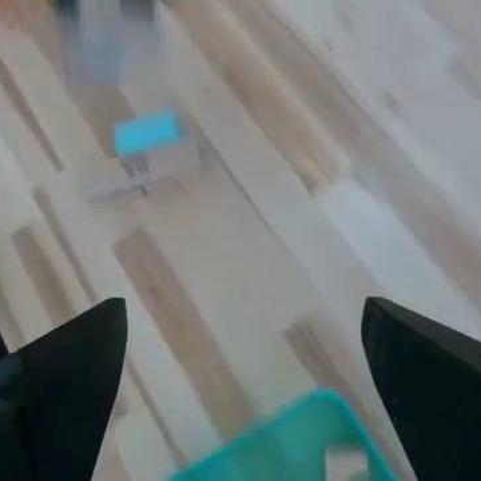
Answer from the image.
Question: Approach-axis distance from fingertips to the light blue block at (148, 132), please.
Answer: Roughly 32.7 centimeters.

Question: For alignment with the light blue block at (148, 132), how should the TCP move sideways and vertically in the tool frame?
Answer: Left 6.4 centimeters and up 0.9 centimeters.

